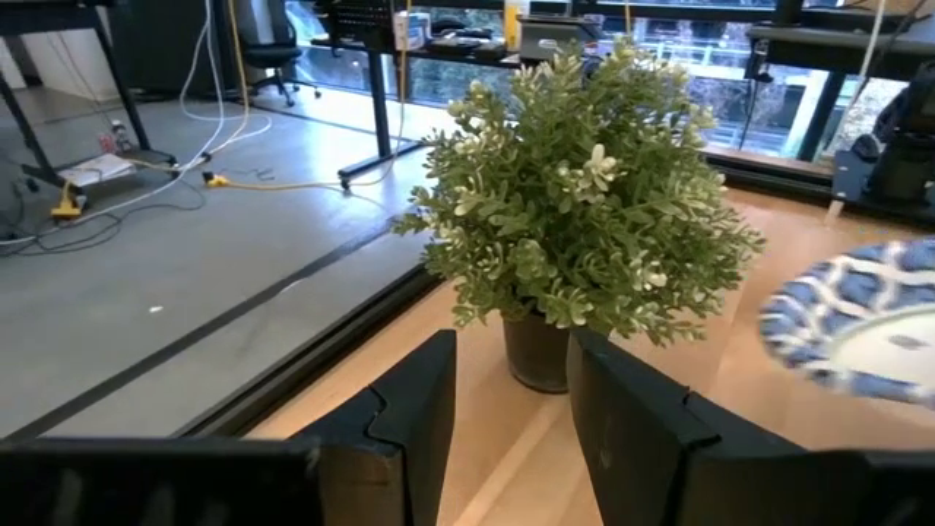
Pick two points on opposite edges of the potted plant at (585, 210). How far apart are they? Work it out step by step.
Real size ≈ 14.9 cm
Edge pixels: (435, 274), (703, 160)
Size in the image = √((703 - 435)² + (274 - 160)²) = 291 px
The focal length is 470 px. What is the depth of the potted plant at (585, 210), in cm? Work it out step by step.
Depth = focal length × real size / size in the image = 470 × 14.9 / 291 = 24.1 cm
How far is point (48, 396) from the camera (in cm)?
140.8
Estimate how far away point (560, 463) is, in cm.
28.3
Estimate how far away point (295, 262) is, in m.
2.022
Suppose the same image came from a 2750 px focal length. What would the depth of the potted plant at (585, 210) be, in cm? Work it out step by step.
Depth = focal length × real size / size in the image = 2750 × 14.9 / 291 = 140.8 cm
